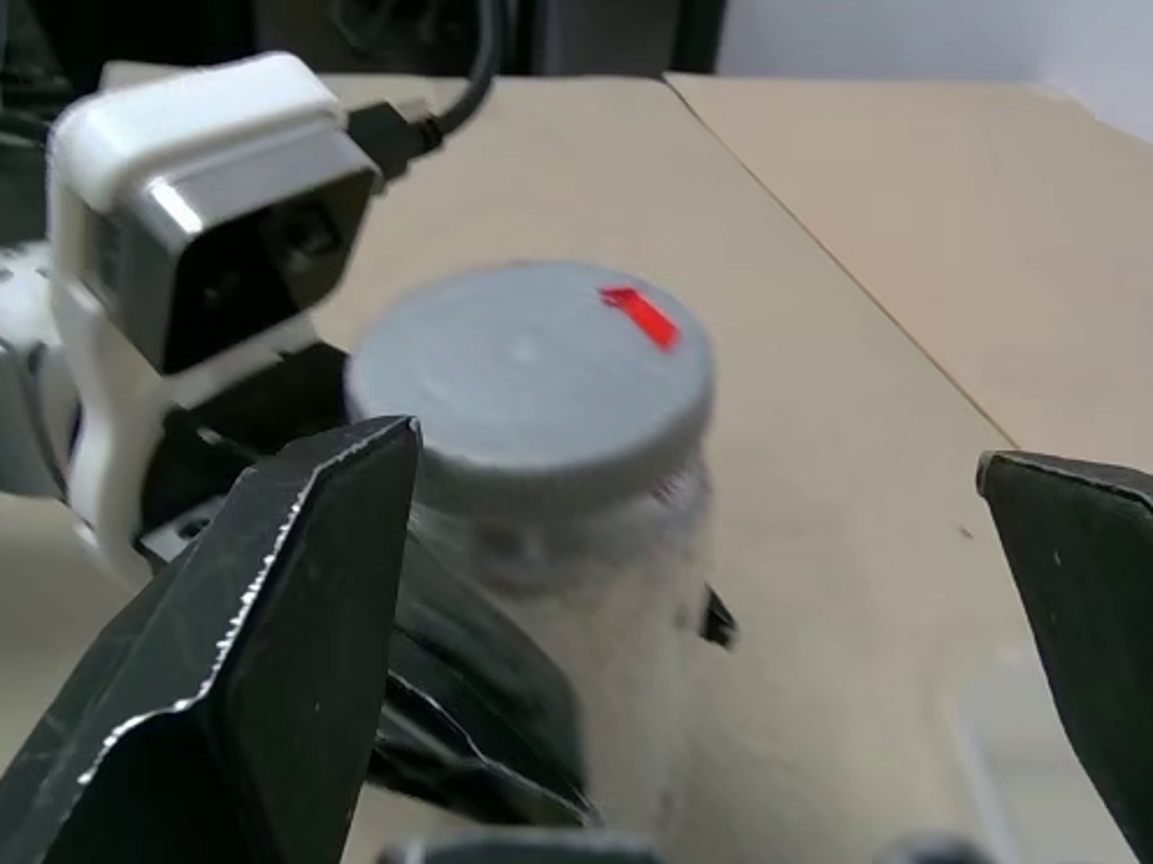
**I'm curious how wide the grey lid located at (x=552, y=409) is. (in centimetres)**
5.3 centimetres

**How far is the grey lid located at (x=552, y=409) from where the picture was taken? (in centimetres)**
12.9 centimetres

